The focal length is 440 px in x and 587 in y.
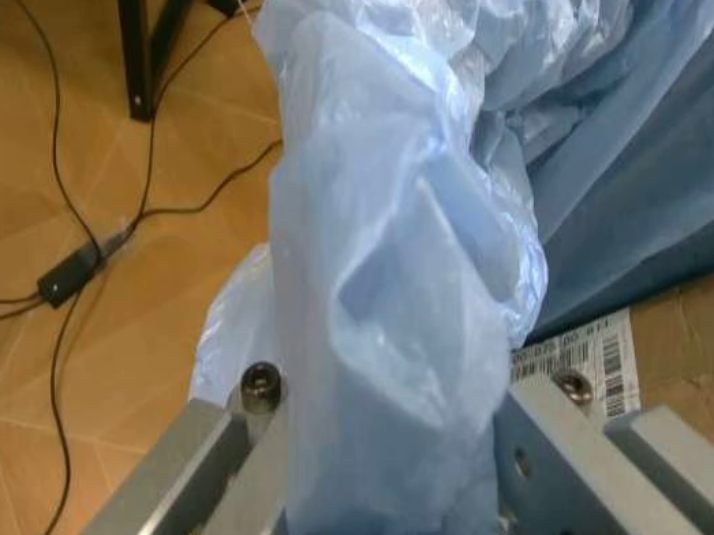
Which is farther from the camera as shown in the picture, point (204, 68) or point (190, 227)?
point (204, 68)

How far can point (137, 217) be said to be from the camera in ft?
3.519

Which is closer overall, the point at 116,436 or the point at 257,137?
the point at 116,436

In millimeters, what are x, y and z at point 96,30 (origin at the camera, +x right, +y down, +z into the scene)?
(-789, -538, 1305)

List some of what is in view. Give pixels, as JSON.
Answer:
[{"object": "bag", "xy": [393, 234]}]

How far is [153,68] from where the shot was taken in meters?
1.220

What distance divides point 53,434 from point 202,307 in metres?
0.333

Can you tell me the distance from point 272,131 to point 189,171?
26.8cm

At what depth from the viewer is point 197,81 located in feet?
4.358

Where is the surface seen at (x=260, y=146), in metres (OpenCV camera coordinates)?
(-0.282, -0.265, 1.282)

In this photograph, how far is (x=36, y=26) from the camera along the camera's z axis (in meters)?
1.253

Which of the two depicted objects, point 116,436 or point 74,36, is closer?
point 116,436

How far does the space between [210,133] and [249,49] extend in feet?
1.085

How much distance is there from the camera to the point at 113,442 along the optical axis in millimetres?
853

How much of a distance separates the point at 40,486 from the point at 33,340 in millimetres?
225

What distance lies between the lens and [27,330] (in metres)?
0.893

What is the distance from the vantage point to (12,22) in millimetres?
1236

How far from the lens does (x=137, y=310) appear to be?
3.199 feet
